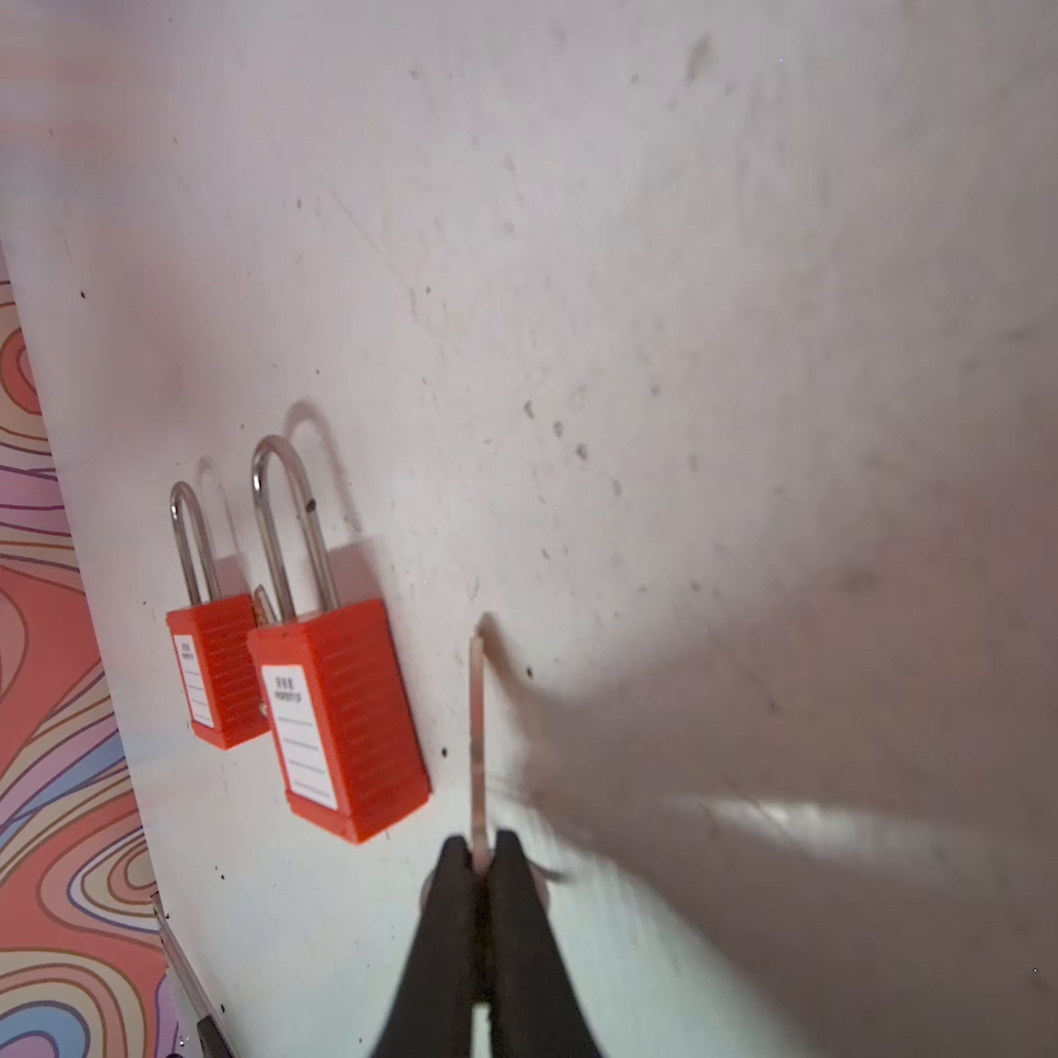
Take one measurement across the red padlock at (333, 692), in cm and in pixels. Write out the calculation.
Physical size ≈ 9.7 cm
Endpoints: (268, 437), (370, 836)
Size in the image = √((370 − 268)² + (836 − 437)²) = 412 px
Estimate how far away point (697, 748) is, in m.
0.08
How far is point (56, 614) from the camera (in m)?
0.63
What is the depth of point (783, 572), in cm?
6.5
